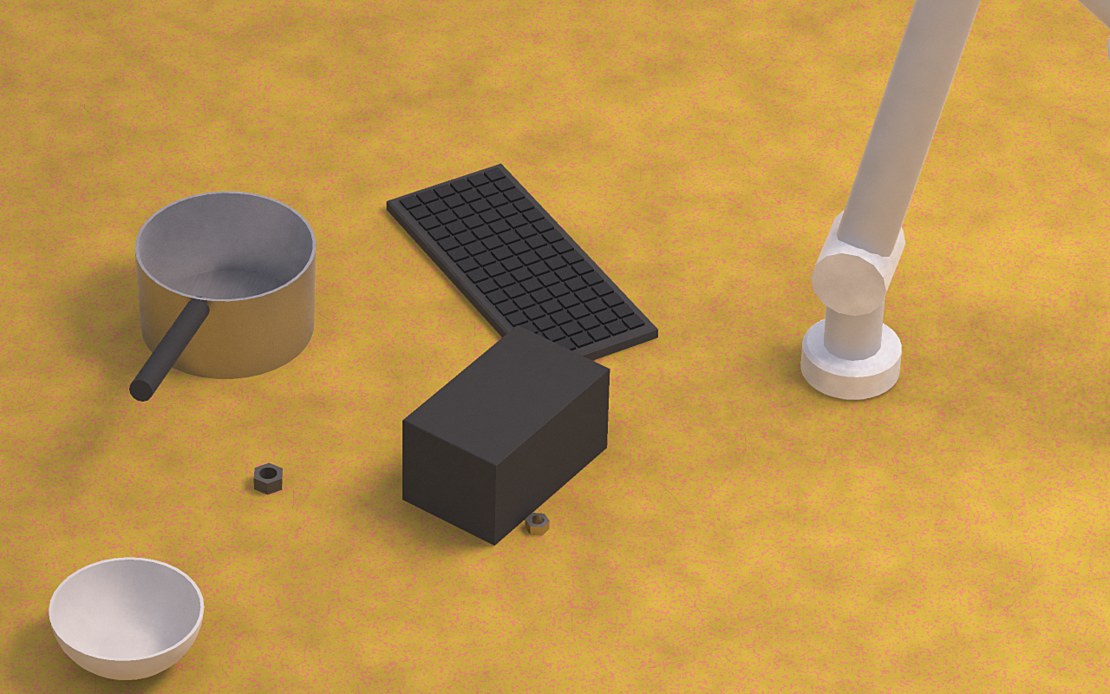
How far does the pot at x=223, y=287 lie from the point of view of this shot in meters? 4.63
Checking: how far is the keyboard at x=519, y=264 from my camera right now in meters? 4.64
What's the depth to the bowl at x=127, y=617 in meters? 4.25
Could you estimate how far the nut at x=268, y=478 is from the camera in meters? 4.41
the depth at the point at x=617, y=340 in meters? 4.56
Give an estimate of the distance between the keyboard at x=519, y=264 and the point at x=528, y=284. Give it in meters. 0.03
